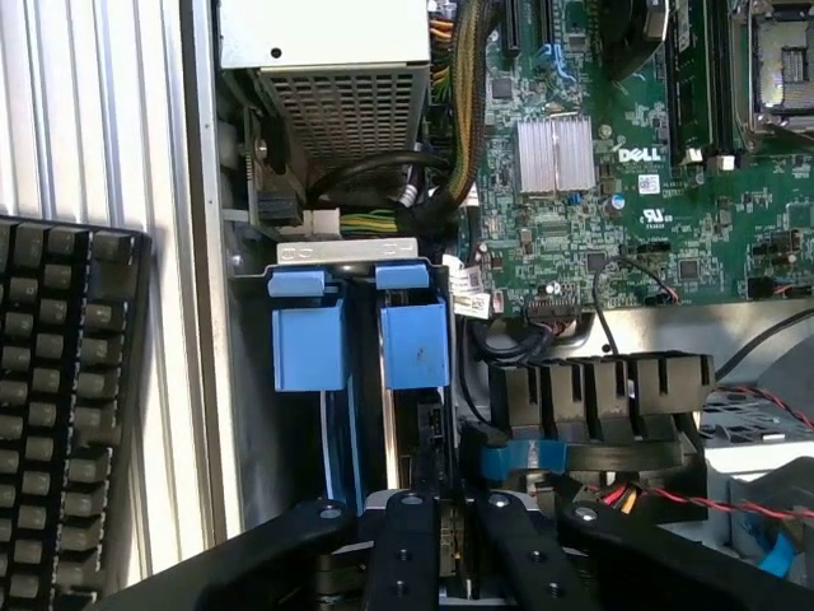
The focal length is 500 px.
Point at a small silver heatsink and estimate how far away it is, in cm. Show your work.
Pixel: (555, 145)
Edges: (516, 157), (592, 151)
Size in pixels = √((592 - 516)² + (157 - 151)²) = 76 px
Physical size ≈ 4.5 cm
Distance = focal length × physical size / size in pixels = 500 × 4.5 / 76 = 29.6 cm
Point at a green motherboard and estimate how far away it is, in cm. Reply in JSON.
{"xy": [725, 232], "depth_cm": 30.7}
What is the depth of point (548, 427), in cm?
22.8
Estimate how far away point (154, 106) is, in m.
0.313
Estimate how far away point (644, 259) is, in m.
0.304
